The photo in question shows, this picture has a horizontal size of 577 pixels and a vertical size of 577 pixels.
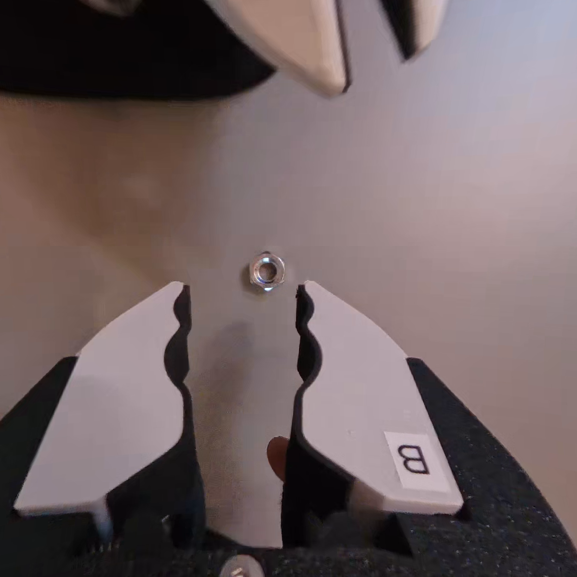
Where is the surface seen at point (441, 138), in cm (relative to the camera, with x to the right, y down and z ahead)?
(6.9, -6.9, 19.4)

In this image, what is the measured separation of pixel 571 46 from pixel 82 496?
0.252 m

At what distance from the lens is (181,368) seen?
0.103 meters

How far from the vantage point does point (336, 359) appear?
0.093m

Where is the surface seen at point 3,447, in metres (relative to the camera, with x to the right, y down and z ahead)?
(-0.052, 0.029, 0.064)

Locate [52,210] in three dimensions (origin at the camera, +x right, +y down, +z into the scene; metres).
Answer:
(-0.121, -0.039, 0.189)

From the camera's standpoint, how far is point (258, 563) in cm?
4.9

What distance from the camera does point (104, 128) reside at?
19.0 cm

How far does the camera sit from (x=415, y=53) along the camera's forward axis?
0.089 m

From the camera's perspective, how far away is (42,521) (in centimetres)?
5.4

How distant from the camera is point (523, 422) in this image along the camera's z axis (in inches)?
7.64

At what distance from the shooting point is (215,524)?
0.190 m

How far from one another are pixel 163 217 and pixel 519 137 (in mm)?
170

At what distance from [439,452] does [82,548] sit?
6.3 cm

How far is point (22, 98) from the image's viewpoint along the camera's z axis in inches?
7.44
